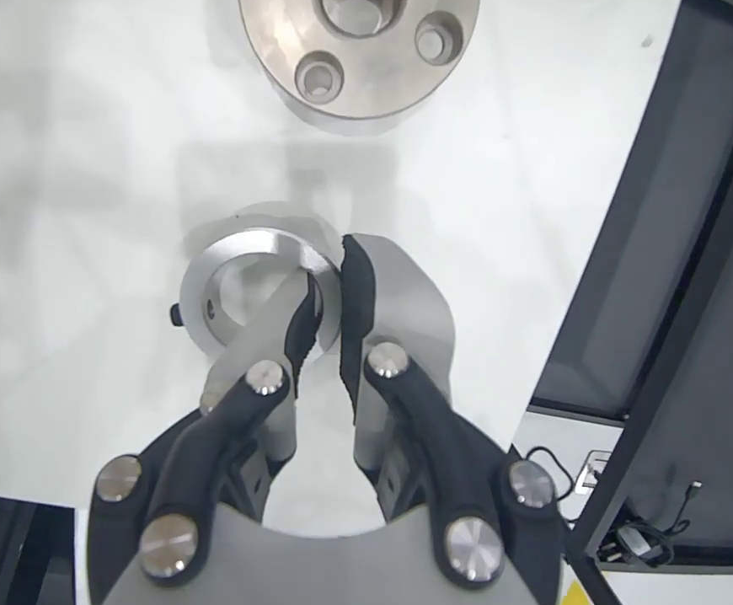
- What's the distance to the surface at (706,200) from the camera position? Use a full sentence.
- Seen from the camera, the surface at (706,200) lies at a depth of 73.2 centimeters.
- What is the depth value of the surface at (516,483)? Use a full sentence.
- Looking through the camera, the surface at (516,483) is about 7.4 centimeters away.
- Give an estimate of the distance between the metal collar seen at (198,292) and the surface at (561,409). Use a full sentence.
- distance from the metal collar seen at (198,292) to the surface at (561,409) is roughly 88.5 centimeters
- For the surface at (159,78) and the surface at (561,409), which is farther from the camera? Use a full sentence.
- In terms of distance to the camera, between the surface at (159,78) and the surface at (561,409) the larger belongs to the surface at (561,409).
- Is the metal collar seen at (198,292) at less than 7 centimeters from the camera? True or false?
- False
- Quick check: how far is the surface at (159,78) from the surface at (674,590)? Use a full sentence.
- From the surface at (159,78) to the surface at (674,590) it is 167.4 centimeters.
